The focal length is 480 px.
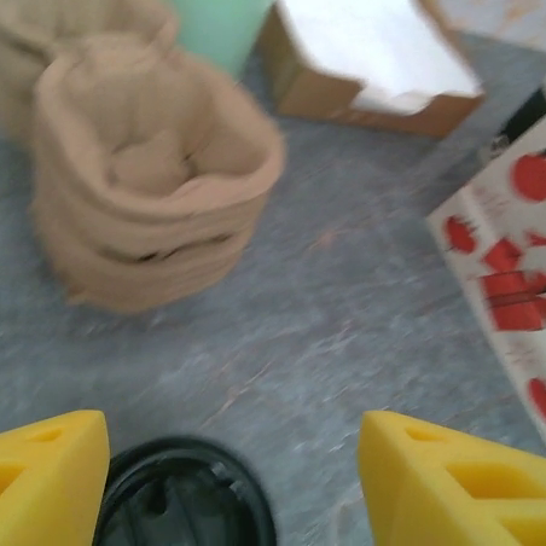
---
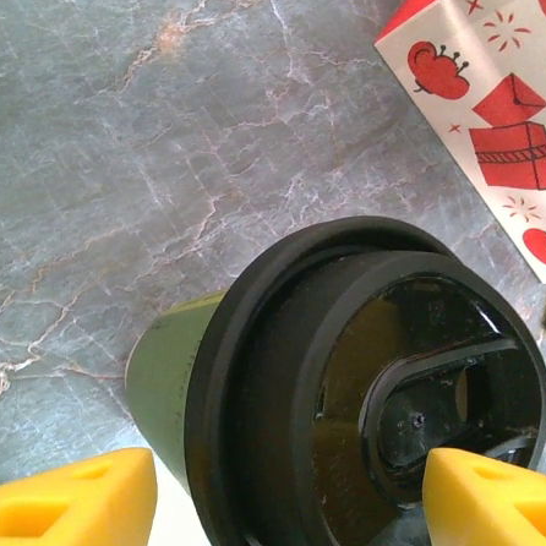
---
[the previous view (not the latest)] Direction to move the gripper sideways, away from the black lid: right.
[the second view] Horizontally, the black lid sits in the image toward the right.
